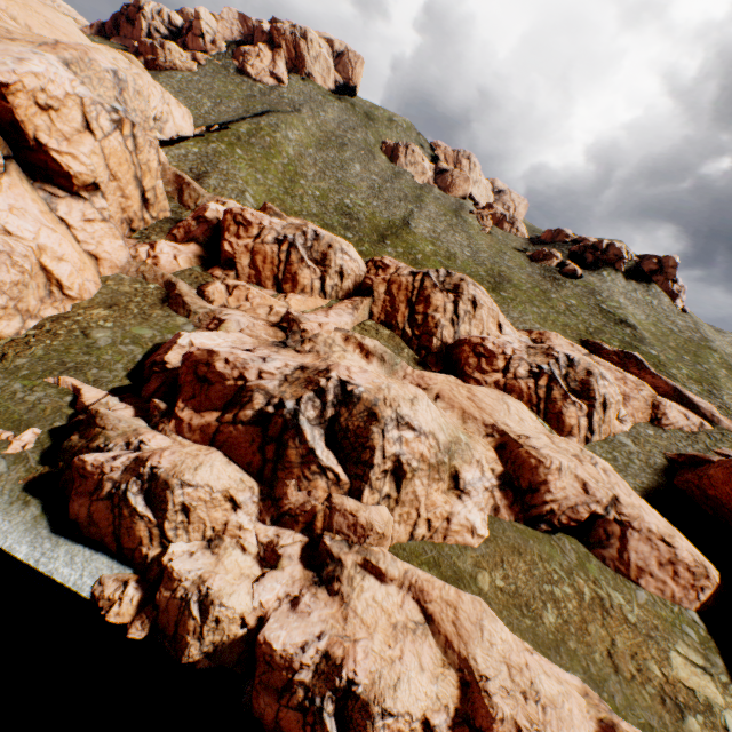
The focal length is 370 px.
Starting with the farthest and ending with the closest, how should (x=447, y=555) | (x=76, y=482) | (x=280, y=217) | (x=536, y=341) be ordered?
(x=280, y=217), (x=536, y=341), (x=447, y=555), (x=76, y=482)

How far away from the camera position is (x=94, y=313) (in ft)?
97.7

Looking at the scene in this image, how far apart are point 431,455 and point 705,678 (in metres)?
18.1

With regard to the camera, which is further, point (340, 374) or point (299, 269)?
point (299, 269)

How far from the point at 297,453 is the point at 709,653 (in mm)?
25617

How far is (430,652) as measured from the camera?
15.5m

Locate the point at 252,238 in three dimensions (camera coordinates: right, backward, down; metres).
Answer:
(-12.85, -41.31, -14.39)

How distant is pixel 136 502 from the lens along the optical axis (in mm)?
16781

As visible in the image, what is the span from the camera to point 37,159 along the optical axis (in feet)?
101

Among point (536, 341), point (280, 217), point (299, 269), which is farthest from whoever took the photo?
point (280, 217)

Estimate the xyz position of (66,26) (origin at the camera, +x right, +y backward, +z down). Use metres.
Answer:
(-36.77, -45.00, -41.70)

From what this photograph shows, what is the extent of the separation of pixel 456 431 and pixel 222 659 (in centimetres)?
1741

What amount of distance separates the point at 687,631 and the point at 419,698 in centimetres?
1856

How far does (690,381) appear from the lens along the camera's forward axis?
5028 centimetres

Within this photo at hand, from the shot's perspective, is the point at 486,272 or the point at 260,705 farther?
the point at 486,272

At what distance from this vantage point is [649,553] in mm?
23688

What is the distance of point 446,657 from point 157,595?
41.2ft

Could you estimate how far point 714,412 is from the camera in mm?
42625

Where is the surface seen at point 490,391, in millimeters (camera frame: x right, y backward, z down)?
(11242, -33156, 2331)

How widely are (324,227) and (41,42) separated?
3575cm

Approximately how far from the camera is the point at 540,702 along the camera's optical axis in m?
14.6

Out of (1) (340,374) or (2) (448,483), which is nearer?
(1) (340,374)

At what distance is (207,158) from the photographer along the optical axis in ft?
188
